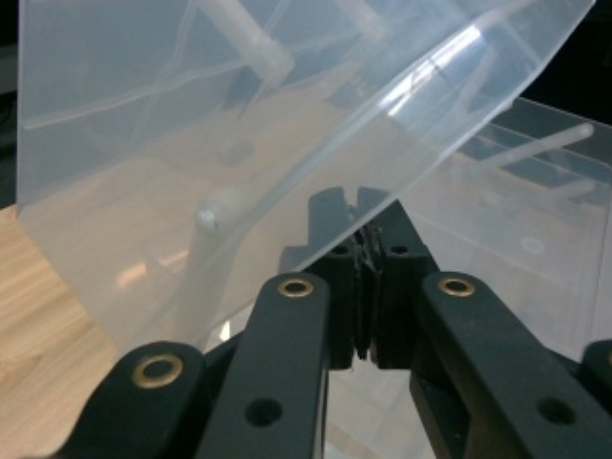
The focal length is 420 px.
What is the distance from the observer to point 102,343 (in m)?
0.317

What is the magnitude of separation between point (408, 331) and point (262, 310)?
0.116 ft

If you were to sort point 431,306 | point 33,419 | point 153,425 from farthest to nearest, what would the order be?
1. point 33,419
2. point 431,306
3. point 153,425

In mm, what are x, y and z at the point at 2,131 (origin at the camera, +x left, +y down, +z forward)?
(1256, -409, 1750)

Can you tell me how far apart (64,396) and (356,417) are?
199mm

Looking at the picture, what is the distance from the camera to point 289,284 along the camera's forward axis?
8.0 cm

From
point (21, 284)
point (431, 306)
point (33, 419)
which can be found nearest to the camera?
point (431, 306)

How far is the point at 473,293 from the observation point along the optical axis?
7.5 cm

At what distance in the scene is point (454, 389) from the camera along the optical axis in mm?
74

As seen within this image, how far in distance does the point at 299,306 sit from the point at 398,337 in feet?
0.096

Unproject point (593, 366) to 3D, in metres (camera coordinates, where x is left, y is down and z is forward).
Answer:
(-0.041, 0.019, 0.057)

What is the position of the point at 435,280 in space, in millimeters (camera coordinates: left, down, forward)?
(-25, 10, 79)

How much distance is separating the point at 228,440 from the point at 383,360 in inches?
2.03

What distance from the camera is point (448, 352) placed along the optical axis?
66 mm

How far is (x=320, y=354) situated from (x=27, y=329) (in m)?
0.340

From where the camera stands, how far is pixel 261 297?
76 millimetres

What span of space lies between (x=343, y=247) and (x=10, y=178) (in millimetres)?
1795

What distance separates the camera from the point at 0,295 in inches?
13.43

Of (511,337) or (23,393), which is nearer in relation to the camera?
(511,337)

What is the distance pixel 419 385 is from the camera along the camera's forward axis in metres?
0.079

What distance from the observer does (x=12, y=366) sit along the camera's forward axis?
0.972 feet

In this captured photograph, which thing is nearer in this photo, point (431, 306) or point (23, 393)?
point (431, 306)

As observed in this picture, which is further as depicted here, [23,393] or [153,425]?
[23,393]
